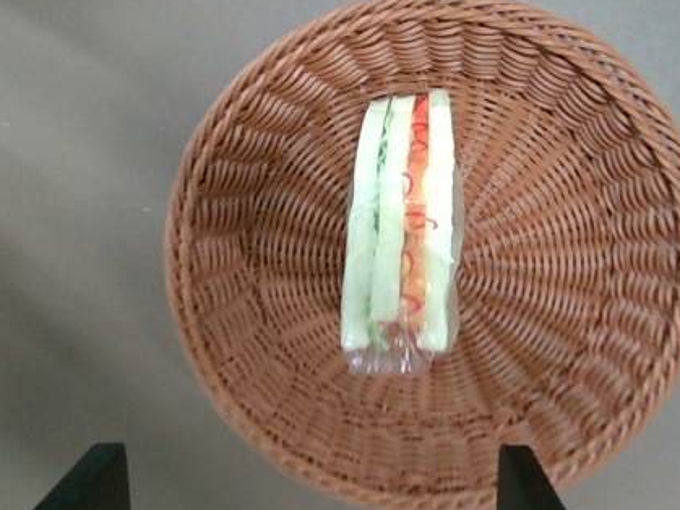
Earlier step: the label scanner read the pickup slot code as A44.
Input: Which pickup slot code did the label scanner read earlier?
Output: The scanner read the pickup slot code as A44.
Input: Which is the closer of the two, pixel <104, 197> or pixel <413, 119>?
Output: Should be pixel <413, 119>.
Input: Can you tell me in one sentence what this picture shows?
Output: A sandwich in clear wrapping lies in a round woven basket, seen from above.
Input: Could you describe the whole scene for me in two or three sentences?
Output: A round, brown woven basket sits on a plain grey surface, viewed from above. Inside it is a single sandwich in clear plastic, with pale bread and green and orange-red layers of filling. Two dark gripper tips poke in along the bottom edge of the view.
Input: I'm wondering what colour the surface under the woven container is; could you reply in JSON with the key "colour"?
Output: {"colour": "grey"}
